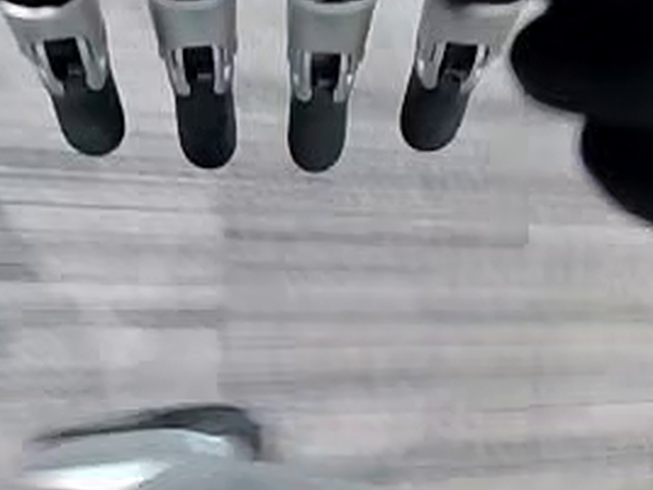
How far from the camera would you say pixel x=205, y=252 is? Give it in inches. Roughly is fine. 25 in
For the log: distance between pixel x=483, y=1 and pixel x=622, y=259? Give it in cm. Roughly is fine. 79 cm
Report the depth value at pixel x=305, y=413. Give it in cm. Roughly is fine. 66 cm
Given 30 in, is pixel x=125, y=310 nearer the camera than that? yep
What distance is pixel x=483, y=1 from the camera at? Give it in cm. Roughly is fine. 7 cm
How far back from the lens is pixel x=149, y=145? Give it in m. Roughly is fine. 0.62 m
